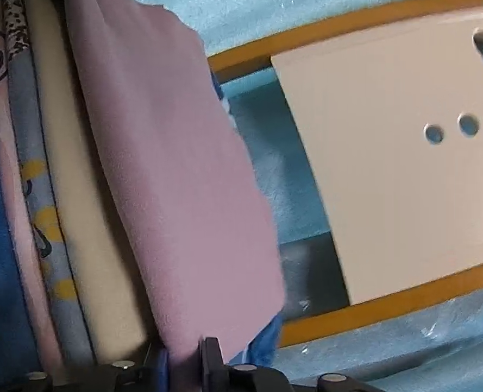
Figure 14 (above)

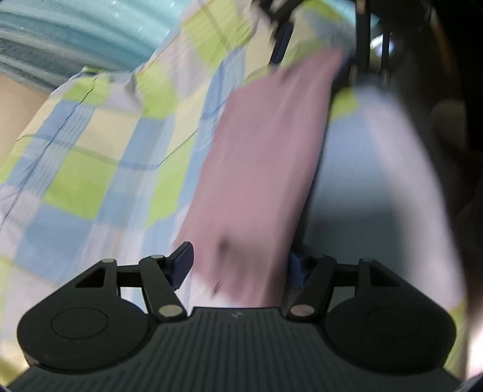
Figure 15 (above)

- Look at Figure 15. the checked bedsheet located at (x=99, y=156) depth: 513mm
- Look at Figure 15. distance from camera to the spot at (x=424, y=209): 91mm
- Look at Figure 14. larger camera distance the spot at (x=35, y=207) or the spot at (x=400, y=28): the spot at (x=400, y=28)
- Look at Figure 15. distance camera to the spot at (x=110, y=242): 428mm
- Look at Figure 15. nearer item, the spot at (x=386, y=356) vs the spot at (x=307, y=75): the spot at (x=386, y=356)
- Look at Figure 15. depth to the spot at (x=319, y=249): 133mm
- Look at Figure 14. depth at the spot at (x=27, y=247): 150mm
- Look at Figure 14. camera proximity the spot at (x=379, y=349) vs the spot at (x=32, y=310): the spot at (x=32, y=310)
